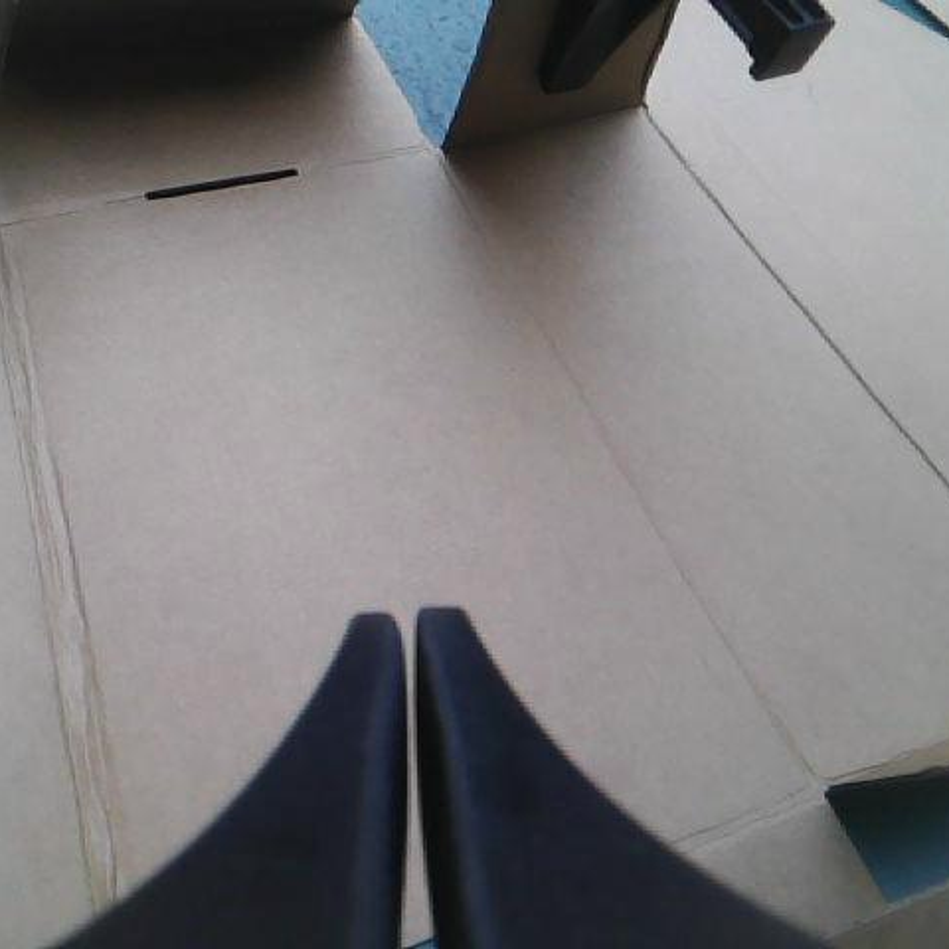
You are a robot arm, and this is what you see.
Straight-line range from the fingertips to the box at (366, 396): twenty-one centimetres.
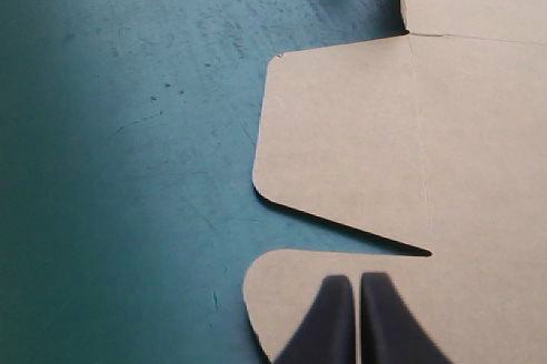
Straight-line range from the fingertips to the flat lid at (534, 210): twenty-two centimetres.
